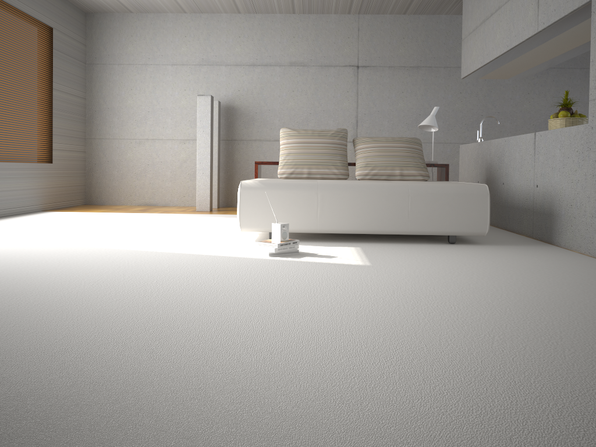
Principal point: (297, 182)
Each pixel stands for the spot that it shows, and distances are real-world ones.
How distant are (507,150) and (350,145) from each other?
3.11 meters

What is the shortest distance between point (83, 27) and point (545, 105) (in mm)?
7541

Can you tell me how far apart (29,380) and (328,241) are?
320 centimetres

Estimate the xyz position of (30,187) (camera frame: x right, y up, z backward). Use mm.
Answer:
(-3542, -71, -6814)

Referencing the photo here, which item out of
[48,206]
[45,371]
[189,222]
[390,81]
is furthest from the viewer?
[390,81]

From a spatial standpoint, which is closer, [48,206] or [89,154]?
[48,206]

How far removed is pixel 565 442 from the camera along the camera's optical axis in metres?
1.19

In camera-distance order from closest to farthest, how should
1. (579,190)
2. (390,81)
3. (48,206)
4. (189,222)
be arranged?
1. (579,190)
2. (189,222)
3. (48,206)
4. (390,81)

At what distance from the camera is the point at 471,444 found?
1177 millimetres

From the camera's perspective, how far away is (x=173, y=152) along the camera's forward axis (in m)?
8.42

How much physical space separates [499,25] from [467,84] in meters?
2.41

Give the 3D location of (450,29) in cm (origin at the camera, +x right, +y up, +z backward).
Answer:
(244, 245, -826)

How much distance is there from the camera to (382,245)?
14.1 feet

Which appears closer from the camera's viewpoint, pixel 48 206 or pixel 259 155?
pixel 48 206

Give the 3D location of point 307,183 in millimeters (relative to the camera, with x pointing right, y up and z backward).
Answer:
(78, -11, -4425)

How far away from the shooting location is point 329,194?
4.38 meters

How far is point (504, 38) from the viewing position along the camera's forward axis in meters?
5.72

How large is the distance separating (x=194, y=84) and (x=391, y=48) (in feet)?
10.7

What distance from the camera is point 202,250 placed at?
391 cm

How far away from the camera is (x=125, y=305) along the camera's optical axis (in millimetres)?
2325

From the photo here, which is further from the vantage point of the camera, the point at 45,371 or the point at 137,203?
the point at 137,203

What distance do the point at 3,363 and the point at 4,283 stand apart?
1277mm

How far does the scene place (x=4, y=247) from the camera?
3.94 m
